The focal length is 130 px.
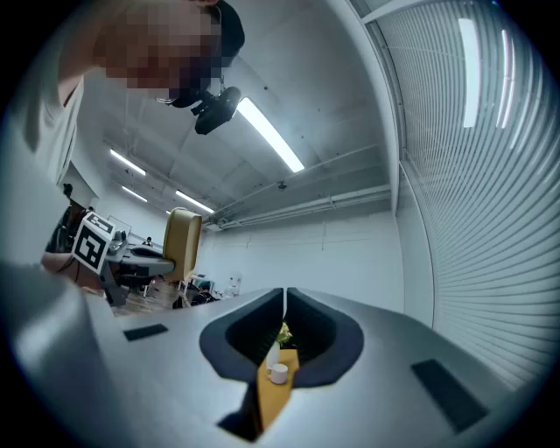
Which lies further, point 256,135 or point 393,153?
point 256,135

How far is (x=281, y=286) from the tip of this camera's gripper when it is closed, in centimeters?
303.3

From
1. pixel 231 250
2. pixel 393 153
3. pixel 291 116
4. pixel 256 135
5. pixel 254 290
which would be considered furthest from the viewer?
pixel 231 250

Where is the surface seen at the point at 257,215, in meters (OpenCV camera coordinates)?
(-0.648, -0.185, 3.446)

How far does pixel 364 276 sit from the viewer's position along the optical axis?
1.87 meters

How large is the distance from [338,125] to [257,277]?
3.84m

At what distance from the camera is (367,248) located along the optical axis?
2.04 meters

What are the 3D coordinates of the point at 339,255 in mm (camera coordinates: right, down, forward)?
(1074, 603, 2311)

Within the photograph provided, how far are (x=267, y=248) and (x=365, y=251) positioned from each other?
95.37 inches

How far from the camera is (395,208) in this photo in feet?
5.26

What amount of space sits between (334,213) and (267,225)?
2.05 metres

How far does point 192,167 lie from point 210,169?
628 mm

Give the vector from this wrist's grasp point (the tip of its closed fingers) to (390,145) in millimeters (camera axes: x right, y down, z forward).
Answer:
(1159, -873, 944)

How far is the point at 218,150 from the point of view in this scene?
111.52 inches

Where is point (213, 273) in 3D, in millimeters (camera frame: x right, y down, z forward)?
(-2781, 2069, 4844)

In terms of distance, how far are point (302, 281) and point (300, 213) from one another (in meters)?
1.43

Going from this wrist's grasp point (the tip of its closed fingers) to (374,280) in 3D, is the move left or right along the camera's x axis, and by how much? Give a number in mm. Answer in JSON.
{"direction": "right", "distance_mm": 1460}

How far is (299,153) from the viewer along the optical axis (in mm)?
2579

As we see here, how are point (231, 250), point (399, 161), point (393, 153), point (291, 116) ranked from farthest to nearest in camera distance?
point (231, 250), point (291, 116), point (393, 153), point (399, 161)

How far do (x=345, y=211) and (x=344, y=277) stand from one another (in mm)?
1342

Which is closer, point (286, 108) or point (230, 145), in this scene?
point (286, 108)

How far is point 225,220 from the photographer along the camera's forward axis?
502.8cm

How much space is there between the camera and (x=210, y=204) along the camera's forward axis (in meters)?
5.13

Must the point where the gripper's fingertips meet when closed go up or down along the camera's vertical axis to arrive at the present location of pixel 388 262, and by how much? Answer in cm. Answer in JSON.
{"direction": "down", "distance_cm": 56.9}

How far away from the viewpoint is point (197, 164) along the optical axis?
3.28 m

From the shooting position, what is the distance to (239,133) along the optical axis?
235.5 cm

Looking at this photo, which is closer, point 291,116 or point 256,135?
point 291,116
